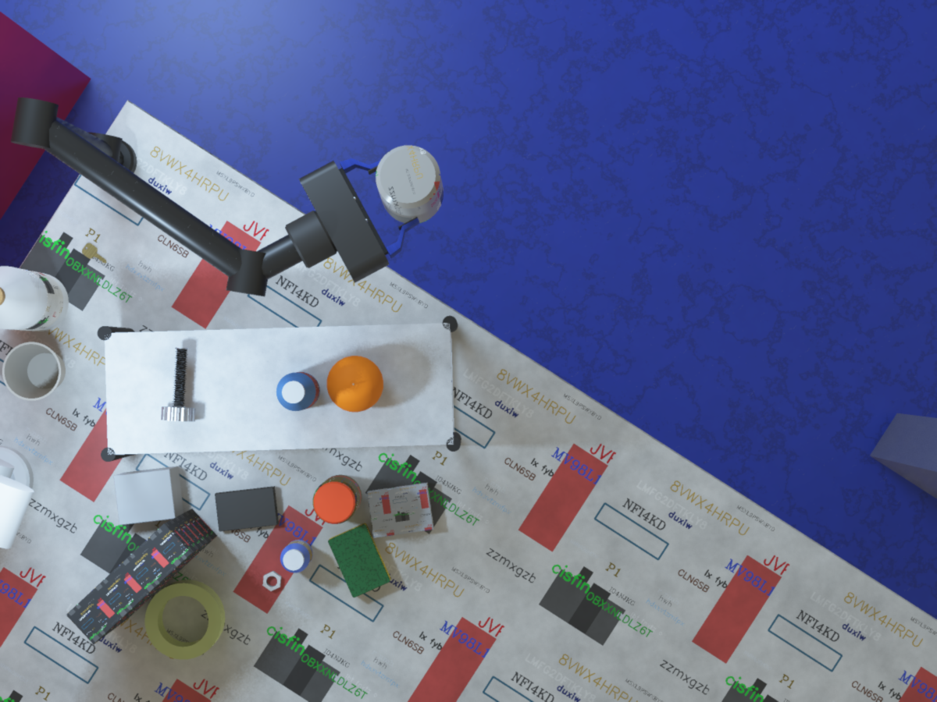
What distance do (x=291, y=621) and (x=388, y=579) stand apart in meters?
0.165

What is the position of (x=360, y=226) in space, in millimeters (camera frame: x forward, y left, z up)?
(2720, 143, 164)

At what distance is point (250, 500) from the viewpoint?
3.091 meters

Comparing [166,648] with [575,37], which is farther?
[575,37]

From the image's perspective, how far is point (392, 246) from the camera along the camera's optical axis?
272.9 centimetres

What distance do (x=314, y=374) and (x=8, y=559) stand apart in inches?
23.31

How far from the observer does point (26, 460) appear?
310.5 centimetres

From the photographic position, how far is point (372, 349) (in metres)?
2.911

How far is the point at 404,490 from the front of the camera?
10.140 feet

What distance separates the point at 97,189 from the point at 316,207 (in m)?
0.536

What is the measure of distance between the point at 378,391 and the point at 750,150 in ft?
4.526

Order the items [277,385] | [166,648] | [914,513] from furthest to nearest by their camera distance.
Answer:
[914,513], [166,648], [277,385]

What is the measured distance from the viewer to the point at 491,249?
3.977 metres

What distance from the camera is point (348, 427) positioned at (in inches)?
114.58

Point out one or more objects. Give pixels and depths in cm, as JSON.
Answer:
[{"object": "nut", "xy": [266, 583], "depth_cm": 310.3}, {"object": "cup", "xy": [33, 371], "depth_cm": 311.5}]

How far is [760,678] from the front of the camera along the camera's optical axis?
3.115 meters

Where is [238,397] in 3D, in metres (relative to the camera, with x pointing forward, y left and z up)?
(2.911, 0.325, -0.066)
